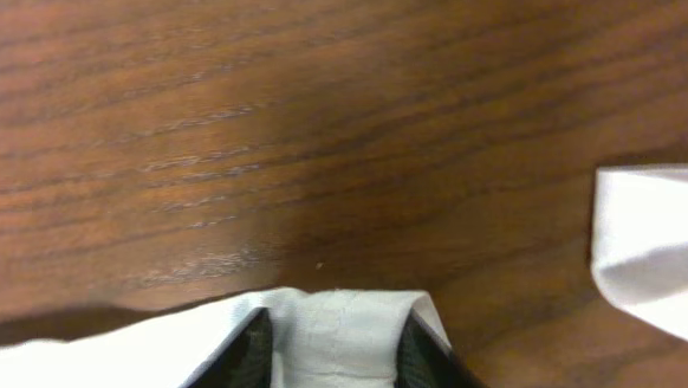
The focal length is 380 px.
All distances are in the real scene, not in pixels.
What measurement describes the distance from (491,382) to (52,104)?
141mm

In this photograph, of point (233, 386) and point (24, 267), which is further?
point (24, 267)

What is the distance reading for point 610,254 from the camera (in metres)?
0.09

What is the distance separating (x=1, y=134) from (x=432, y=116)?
0.12m

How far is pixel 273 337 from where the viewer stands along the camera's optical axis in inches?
3.79

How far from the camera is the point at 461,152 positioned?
0.327ft

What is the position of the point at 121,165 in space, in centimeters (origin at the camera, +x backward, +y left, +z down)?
(-10.4, 6.2, -0.8)

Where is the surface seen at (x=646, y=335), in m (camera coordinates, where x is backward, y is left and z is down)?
(-0.097, -0.075, 0.035)

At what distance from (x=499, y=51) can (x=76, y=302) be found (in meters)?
0.13

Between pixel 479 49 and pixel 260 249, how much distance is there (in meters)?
0.08

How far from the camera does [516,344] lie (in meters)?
0.10

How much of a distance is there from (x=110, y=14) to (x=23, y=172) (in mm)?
51

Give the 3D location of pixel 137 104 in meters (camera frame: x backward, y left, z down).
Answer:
(-0.104, 0.057, -0.025)

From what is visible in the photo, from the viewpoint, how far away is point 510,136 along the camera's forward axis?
99 mm

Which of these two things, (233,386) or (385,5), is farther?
(385,5)

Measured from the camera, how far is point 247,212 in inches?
4.01

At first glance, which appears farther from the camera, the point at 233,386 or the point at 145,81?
the point at 145,81

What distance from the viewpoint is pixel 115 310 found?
0.10 metres

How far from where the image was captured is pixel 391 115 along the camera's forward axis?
0.331 ft

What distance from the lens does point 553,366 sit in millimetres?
97

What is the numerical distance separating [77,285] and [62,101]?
5.2 centimetres
